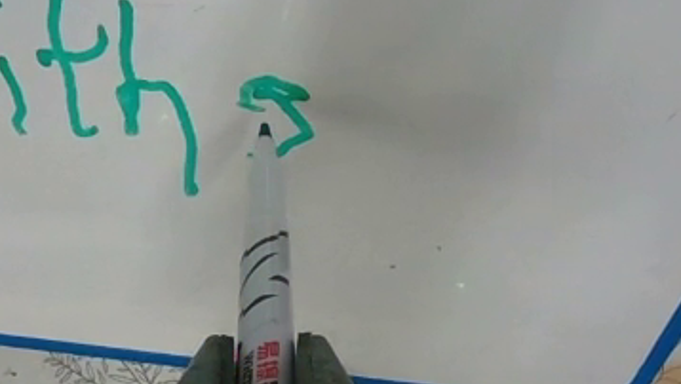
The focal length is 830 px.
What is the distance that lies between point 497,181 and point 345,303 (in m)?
0.07

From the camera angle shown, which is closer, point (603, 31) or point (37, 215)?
point (603, 31)

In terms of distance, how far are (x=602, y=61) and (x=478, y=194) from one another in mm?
48

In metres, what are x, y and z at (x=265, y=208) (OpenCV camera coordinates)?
(-0.016, 0.003, 0.167)

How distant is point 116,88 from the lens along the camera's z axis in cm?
20.8

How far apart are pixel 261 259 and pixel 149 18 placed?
7.4 cm

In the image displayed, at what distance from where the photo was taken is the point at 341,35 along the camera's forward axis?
0.641 ft

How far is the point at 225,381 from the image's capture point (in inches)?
4.51

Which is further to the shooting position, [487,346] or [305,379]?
[487,346]

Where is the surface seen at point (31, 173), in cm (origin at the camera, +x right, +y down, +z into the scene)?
(-8.8, -0.5, 22.9)

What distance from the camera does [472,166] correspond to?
21.9 cm

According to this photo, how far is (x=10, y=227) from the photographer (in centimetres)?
24.3

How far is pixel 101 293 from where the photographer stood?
259mm

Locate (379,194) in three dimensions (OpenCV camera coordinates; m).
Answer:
(0.010, 0.001, 0.227)

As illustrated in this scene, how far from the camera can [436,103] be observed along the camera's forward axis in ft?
0.68

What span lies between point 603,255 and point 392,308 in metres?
0.06

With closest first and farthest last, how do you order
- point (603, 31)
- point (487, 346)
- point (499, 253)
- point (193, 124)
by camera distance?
point (603, 31) → point (193, 124) → point (499, 253) → point (487, 346)

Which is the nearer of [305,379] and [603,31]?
[305,379]

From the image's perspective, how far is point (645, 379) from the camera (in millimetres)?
271

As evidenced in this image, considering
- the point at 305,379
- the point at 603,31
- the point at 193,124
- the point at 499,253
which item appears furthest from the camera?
the point at 499,253

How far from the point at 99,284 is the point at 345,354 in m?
0.08

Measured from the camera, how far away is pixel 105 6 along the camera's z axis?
193 mm

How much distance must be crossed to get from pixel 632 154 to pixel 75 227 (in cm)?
15.6
